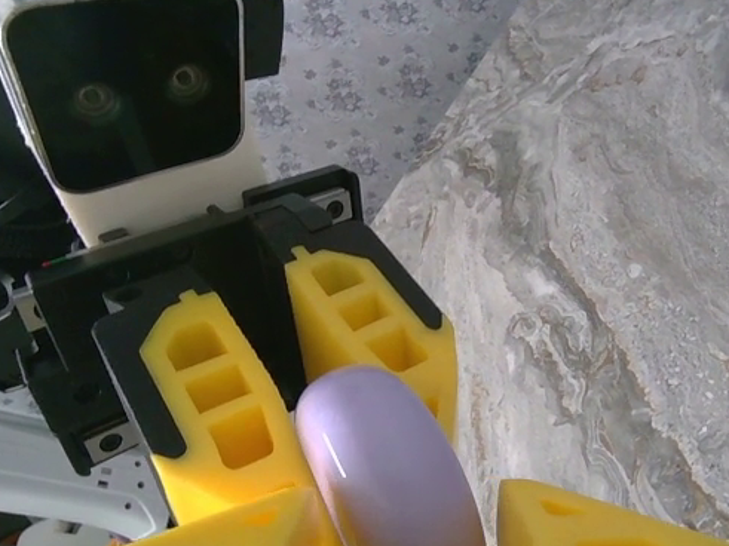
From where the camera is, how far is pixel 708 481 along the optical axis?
28.8 cm

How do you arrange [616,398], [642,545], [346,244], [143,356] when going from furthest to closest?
[616,398] → [346,244] → [143,356] → [642,545]

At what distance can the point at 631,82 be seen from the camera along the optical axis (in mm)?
443

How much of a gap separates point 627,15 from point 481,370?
12.63 inches

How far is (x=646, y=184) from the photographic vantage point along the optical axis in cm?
39.4

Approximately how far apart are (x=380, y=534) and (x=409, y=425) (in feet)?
0.05

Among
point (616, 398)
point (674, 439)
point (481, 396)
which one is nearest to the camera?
point (674, 439)

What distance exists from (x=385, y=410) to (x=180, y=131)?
3.18 inches

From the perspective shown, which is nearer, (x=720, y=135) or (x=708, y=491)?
(x=708, y=491)

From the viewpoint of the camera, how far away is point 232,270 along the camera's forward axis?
15.4 cm

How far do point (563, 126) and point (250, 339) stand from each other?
41.1 cm

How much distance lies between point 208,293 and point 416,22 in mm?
621

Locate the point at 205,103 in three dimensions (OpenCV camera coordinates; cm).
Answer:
(-3.5, -3.7, 13.1)

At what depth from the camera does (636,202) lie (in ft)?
1.30

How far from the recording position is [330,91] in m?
0.69

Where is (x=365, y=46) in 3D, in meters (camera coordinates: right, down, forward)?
(0.003, -0.259, 0.672)

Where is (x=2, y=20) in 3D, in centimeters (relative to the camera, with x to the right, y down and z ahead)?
(-5.9, -4.1, 9.9)

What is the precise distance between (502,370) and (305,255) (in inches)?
13.27

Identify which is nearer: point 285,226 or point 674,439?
point 285,226

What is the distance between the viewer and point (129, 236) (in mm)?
148

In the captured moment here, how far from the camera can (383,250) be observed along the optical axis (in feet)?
0.47

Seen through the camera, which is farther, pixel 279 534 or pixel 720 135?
pixel 720 135

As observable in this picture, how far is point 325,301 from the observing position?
5.10 inches
